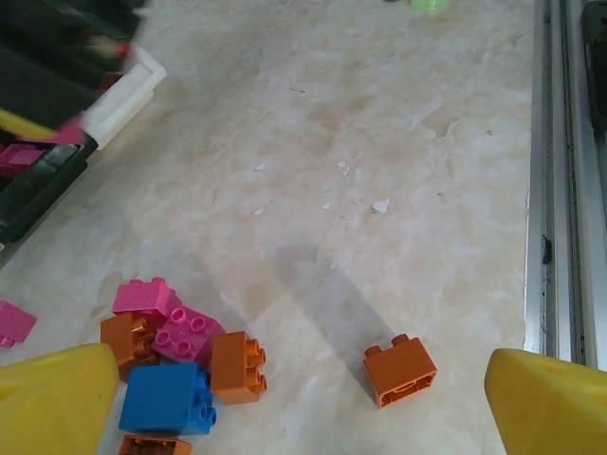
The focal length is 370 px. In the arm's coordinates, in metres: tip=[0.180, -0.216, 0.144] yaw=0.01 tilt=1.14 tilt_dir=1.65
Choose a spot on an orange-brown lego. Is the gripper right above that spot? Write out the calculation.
Orange-brown lego: at (401, 370)
Spot straight below the gripper: (339, 451)
Error right in the picture ≈ 0.035 m
Error up in the picture ≈ 0.030 m
Picture right, in the arm's axes = (cos(yaw), sin(yaw)) = (cos(0.01), sin(0.01)) = (1.000, 0.010)
Picture up, in the arm's axes = (-sin(yaw), cos(yaw)) = (-0.010, 1.000)
Move = error right × picture right + error up × picture up = 0.035 × (1.000, 0.010) + 0.030 × (-0.010, 1.000) = (0.035, 0.030) m
New position = tip + move = (0.180, -0.216) + (0.035, 0.030) = (0.215, -0.186) m
Distance to move = √(0.035² + 0.030²) = 0.046 m
Lined up (within 0.02 m)? 0.046 ≥ 0.02, so no
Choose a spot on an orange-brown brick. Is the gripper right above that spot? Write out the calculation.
Orange-brown brick: at (127, 334)
Spot straight below the gripper: (339, 451)
Error right in the picture ≈ -0.120 m
Error up in the picture ≈ 0.058 m
Picture right, in the arm's axes = (cos(yaw), sin(yaw)) = (cos(0.01), sin(0.01)) = (1.000, 0.010)
Picture up, in the arm's axes = (-sin(yaw), cos(yaw)) = (-0.010, 1.000)
Move = error right × picture right + error up × picture up = -0.120 × (1.000, 0.010) + 0.058 × (-0.010, 1.000) = (-0.121, 0.057) m
New position = tip + move = (0.180, -0.216) + (-0.121, 0.057) = (0.059, -0.159) m
Distance to move = √((-0.121)² + 0.057²) = 0.134 m
Lined up (within 0.02 m)? 0.134 ≥ 0.02, so no
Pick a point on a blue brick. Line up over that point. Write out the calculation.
Blue brick: at (169, 397)
Spot straight below the gripper: (339, 451)
Error right in the picture ≈ -0.086 m
Error up in the picture ≈ 0.022 m
Picture right, in the arm's axes = (cos(yaw), sin(yaw)) = (cos(0.01), sin(0.01)) = (1.000, 0.010)
Picture up, in the arm's axes = (-sin(yaw), cos(yaw)) = (-0.010, 1.000)
Move = error right × picture right + error up × picture up = -0.086 × (1.000, 0.010) + 0.022 × (-0.010, 1.000) = (-0.086, 0.021) m
New position = tip + move = (0.180, -0.216) + (-0.086, 0.021) = (0.094, -0.195) m
Distance to move = √((-0.086)² + 0.021²) = 0.089 m
Lined up before moving (within 0.02 m)? 0.089 ≥ 0.02, so no
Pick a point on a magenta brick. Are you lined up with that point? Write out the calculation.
Magenta brick: at (17, 322)
Spot straight below the gripper: (339, 451)
Error right in the picture ≈ -0.222 m
Error up in the picture ≈ 0.080 m
Picture right, in the arm's axes = (cos(yaw), sin(yaw)) = (cos(0.01), sin(0.01)) = (1.000, 0.010)
Picture up, in the arm's axes = (-sin(yaw), cos(yaw)) = (-0.010, 1.000)
Move = error right × picture right + error up × picture up = -0.222 × (1.000, 0.010) + 0.080 × (-0.010, 1.000) = (-0.223, 0.078) m
New position = tip + move = (0.180, -0.216) + (-0.223, 0.078) = (-0.043, -0.138) m
Distance to move = √((-0.223)² + 0.078²) = 0.236 m
Lined up (within 0.02 m)? 0.236 ≥ 0.02, so no
